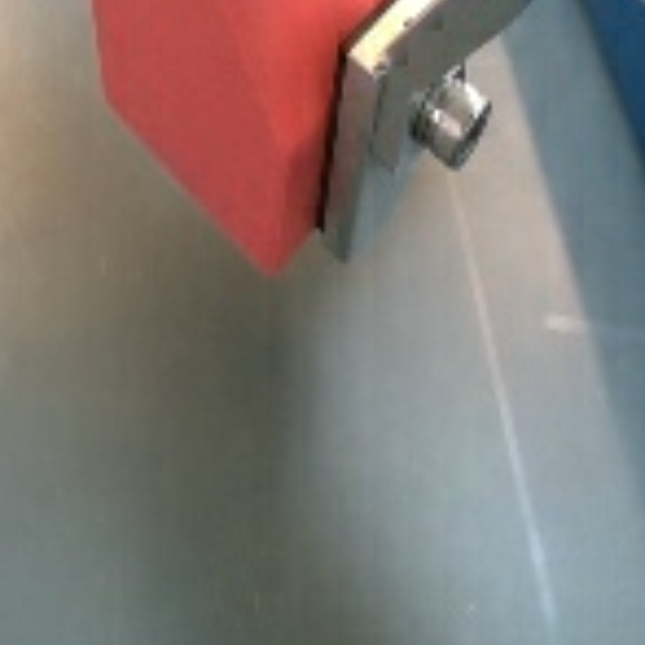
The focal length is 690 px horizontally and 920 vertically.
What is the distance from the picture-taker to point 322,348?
187mm

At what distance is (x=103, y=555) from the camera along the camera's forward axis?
158mm

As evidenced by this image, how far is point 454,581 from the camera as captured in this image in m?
0.169

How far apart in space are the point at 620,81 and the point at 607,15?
0.020m

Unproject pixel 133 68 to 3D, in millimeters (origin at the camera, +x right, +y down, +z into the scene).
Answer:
(-40, -41, 140)

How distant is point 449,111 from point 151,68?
6.1 cm

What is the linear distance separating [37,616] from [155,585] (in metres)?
0.027

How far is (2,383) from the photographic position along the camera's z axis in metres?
0.170

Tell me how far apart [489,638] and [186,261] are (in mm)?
104

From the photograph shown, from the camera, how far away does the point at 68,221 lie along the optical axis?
0.192 m

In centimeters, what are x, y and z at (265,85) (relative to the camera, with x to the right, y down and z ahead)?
(-1.0, -3.2, 12.0)

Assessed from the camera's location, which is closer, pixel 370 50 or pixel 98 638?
pixel 370 50

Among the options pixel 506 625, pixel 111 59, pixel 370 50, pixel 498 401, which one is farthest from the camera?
pixel 498 401

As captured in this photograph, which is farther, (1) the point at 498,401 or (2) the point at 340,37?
(1) the point at 498,401

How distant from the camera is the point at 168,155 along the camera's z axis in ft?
0.485

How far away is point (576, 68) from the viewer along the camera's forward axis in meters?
0.244

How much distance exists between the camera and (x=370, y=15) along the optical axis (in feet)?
0.395

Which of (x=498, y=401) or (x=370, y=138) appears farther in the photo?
(x=498, y=401)

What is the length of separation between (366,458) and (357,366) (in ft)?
0.064

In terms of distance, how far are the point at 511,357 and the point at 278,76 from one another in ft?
0.332

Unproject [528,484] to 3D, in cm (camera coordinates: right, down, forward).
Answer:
(5.0, 2.9, 18.1)

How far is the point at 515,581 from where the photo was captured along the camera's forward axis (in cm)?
17.1

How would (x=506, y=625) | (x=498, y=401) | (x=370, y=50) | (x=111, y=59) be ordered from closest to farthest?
(x=370, y=50) < (x=111, y=59) < (x=506, y=625) < (x=498, y=401)
